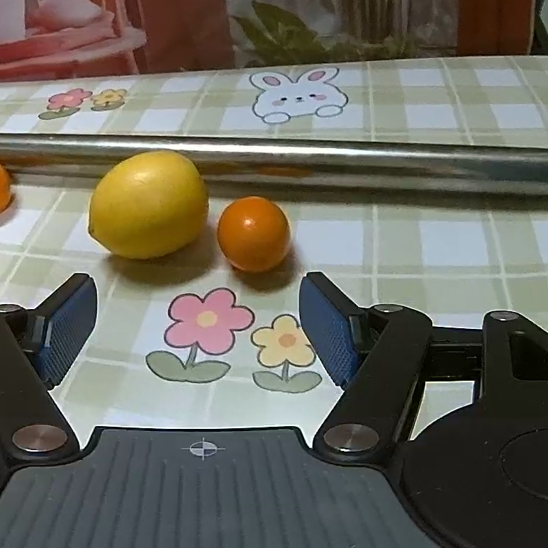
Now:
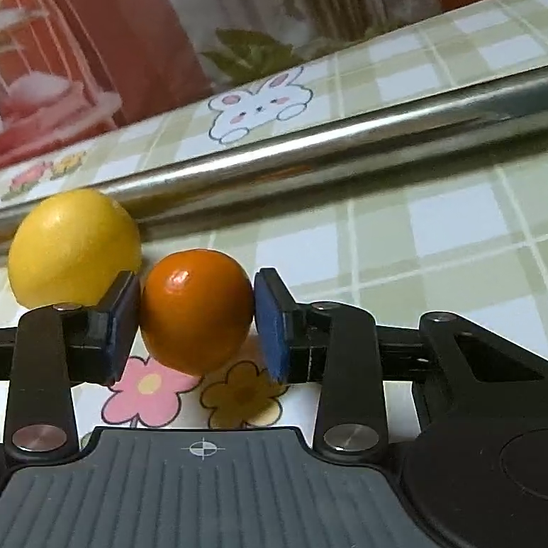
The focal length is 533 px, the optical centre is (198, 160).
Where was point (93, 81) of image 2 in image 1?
[125, 15]
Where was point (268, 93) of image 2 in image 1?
[307, 85]
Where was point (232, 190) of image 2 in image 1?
[285, 174]
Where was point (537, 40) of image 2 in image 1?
[540, 113]
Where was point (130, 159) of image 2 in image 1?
[174, 112]
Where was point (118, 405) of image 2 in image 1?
[179, 332]
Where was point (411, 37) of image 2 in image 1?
[436, 72]
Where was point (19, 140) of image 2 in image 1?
[37, 52]
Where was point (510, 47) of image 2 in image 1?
[517, 112]
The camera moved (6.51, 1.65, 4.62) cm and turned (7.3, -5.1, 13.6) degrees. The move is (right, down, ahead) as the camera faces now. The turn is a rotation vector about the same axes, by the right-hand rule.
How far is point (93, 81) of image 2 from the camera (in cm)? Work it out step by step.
Same point in image 1: (125, 15)
Lens distortion: small
With the camera's turn undone = (125, 15) rotated by (-7.3, 5.1, -13.6) degrees = (151, 101)
Shift in x = 151 − 93 = 58 px
Pixels from centre = 151 − 198 = -47 px
Depth = (focal length × move right − pixels from centre × move ahead) / shift = (533 × 6.51 − (-47) × 4.62) / 58 = (3469.83 − (-217.14)) / 58 = 3686.97 / 58 = 63.6 cm
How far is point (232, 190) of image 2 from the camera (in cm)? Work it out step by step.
Same point in image 1: (285, 174)
Lens distortion: small
With the camera's turn undone = (285, 174) rotated by (-7.3, 5.1, -13.6) degrees = (344, 216)
Shift in x = 344 − 232 = 112 px
Pixels from centre = 344 − 198 = 146 px
Depth = (focal length × move right − pixels from centre × move ahead) / shift = (533 × 6.51 − 146 × 4.62) / 112 = (3469.83 − 674.52) / 112 = 2795.31 / 112 = 25.0 cm
